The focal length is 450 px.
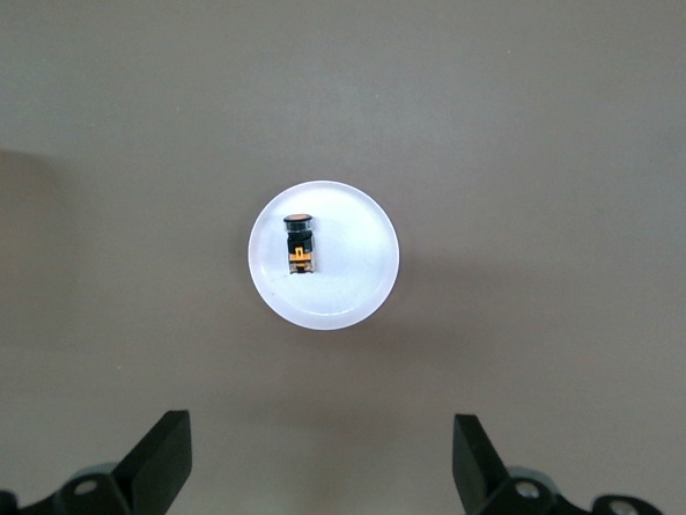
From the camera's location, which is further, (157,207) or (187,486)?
(187,486)

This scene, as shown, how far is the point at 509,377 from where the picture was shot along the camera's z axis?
1.900 ft

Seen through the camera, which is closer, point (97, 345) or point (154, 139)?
point (154, 139)

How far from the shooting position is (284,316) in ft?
1.866

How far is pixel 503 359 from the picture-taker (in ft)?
1.887

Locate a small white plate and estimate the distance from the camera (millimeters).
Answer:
(353, 289), 570 millimeters

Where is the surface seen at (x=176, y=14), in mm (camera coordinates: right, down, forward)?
(-195, -285, 529)

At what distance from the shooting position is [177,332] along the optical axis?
23.54 inches

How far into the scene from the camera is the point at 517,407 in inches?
23.03

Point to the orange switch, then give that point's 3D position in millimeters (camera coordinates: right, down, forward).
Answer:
(301, 247), at (-49, -12, 529)

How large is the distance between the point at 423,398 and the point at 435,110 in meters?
0.368

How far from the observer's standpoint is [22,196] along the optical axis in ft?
1.901

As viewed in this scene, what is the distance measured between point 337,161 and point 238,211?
0.138 meters

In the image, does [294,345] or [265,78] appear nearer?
[265,78]

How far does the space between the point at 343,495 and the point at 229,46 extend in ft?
1.987

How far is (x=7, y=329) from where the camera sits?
61.2 centimetres

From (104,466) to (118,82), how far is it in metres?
0.523

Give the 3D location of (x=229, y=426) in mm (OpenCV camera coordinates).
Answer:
(-156, 233, 616)

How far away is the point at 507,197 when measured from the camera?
0.540 m
